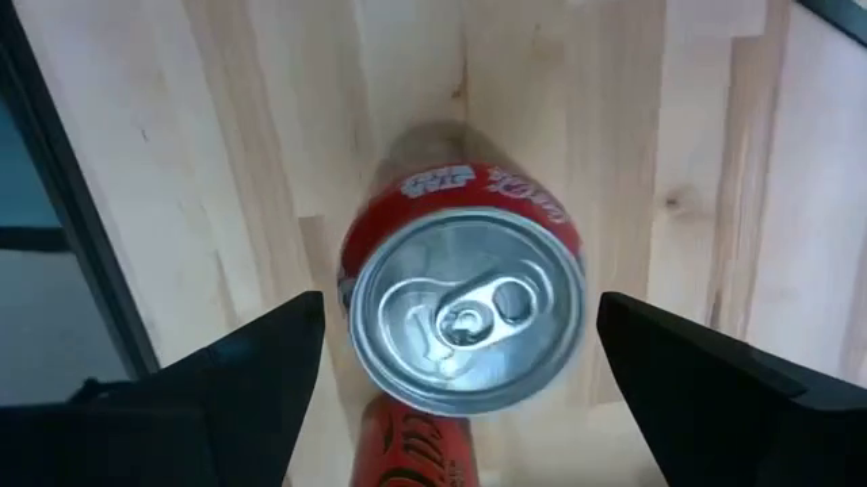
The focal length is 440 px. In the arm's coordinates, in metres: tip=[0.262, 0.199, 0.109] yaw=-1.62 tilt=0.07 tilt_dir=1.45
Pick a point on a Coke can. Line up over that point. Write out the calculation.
Coke can: at (462, 276)
Where the gripper would land: (473, 313)
Error right in the image ≈ -0.004 m
Error up in the image ≈ 0.014 m
Image right, in the arm's axes = (cos(yaw), sin(yaw)) = (cos(-1.62), sin(-1.62)) = (-0.049, -0.999)
Image up, in the arm's axes = (-sin(yaw), cos(yaw)) = (0.999, -0.049)
Move = error right * image right + error up * image up = -0.004 * (-0.049, -0.999) + 0.014 * (0.999, -0.049) = (0.014, 0.003) m
Target = tip + move = (0.262, 0.199) + (0.014, 0.003) = (0.276, 0.202) m
Length of the move = sqrt(0.014^2 + 0.003^2) = 0.014 m
Lined up already (within 0.02 m)? 0.014 < 0.02, so yes
